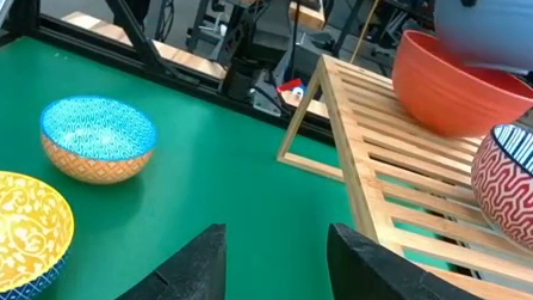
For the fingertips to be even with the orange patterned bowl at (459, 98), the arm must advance 27.7 centimetres.
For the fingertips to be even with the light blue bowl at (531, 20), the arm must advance 27.0 centimetres.
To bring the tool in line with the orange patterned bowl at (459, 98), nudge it right.
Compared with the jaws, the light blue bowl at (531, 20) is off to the right.
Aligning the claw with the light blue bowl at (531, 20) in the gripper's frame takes 23.5 centimetres to the right and 6.8 centimetres up.
